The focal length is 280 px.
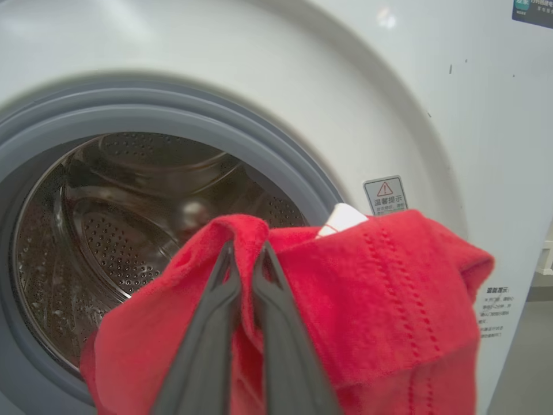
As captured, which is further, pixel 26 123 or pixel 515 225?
pixel 515 225

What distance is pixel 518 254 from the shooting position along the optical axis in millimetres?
207

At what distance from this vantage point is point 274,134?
169 mm

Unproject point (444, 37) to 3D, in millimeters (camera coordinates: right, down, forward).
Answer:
(97, -98, 167)

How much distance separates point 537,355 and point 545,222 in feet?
3.254

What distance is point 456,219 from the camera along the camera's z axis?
0.202 metres

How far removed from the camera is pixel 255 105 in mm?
161

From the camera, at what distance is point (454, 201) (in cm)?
19.8

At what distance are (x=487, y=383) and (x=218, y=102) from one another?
0.296 meters

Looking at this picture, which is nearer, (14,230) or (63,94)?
(63,94)

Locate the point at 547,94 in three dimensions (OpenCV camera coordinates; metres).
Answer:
(0.171, -0.071, 0.185)

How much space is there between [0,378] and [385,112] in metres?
0.353

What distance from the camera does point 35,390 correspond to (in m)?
0.215

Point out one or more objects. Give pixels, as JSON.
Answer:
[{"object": "perforated steel drum", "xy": [119, 230]}]

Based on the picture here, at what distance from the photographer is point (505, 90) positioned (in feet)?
0.589

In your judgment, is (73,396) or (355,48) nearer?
(355,48)

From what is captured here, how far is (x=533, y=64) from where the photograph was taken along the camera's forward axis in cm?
17.9

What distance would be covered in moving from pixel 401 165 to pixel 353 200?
39mm
